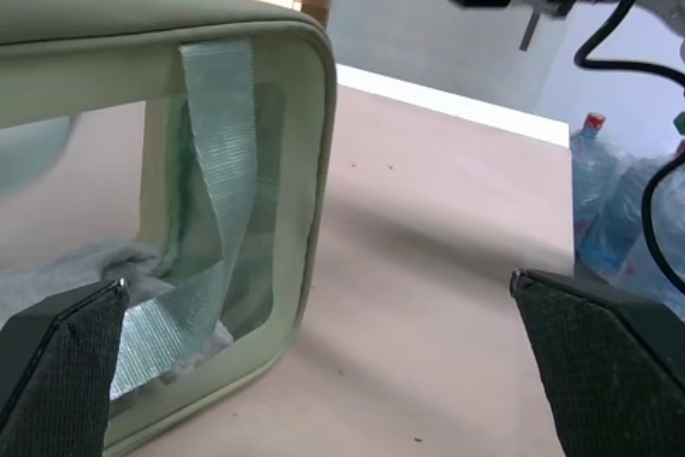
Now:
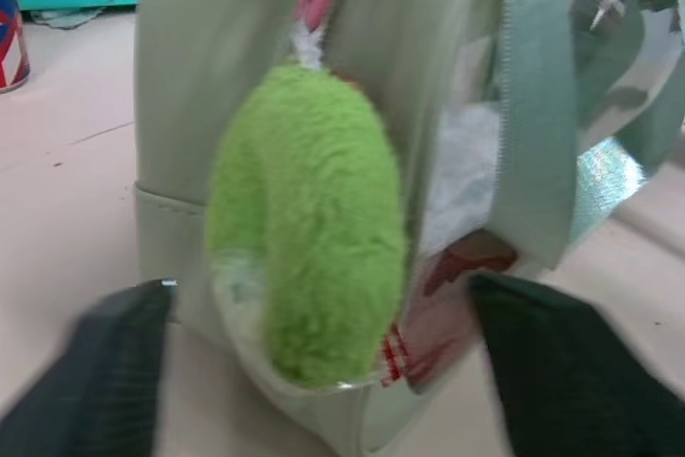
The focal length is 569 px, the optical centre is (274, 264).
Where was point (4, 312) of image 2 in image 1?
out of view
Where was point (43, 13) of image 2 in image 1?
out of view
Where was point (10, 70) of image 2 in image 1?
out of view
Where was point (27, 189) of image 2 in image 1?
out of view
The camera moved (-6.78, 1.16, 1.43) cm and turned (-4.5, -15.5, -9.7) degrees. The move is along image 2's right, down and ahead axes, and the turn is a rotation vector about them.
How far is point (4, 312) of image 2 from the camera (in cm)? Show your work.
Same point in image 1: out of view, so can't triangulate
Depth ≈ 20.6 cm
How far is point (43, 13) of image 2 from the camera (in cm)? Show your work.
Same point in image 1: out of view, so can't triangulate
Depth ≈ 41.6 cm
